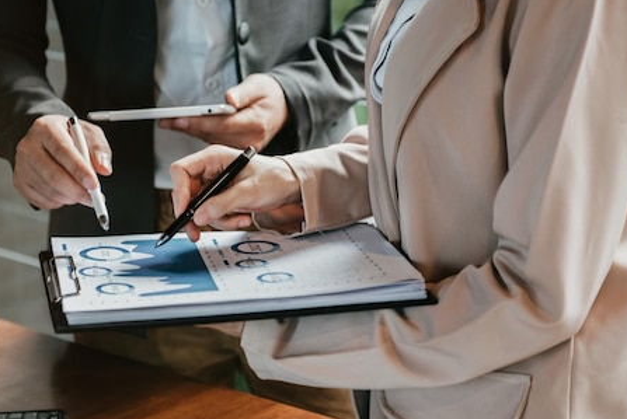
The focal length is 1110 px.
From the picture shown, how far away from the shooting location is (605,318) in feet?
3.37

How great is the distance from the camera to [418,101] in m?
1.04

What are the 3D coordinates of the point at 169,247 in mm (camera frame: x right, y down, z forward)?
(-157, 41, 1209)

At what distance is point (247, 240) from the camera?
1235 millimetres

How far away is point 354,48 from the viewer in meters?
1.82

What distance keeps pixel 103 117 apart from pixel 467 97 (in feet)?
3.15

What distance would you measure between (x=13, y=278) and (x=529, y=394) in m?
1.94

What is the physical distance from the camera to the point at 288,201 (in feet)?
4.25

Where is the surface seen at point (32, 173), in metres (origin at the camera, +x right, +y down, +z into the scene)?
(-0.41, -0.05, 1.60)

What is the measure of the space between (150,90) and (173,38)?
3.8 inches

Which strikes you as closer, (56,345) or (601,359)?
(601,359)

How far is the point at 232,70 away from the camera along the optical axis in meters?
1.83

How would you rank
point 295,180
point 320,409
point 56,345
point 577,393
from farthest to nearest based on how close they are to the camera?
1. point 320,409
2. point 56,345
3. point 295,180
4. point 577,393

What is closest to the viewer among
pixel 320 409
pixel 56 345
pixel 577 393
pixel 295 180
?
pixel 577 393

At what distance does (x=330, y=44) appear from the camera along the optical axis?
1819mm

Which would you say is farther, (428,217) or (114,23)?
(114,23)

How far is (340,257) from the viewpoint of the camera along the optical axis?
1.16 metres

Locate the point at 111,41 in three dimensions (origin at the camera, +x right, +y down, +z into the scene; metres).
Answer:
(-0.34, -0.28, 1.86)

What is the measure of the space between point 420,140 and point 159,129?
87 cm

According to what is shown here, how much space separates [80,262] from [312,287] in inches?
9.5

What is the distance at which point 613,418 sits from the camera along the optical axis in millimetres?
1073

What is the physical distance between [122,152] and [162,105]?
0.10 metres

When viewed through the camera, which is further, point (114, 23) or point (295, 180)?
point (114, 23)
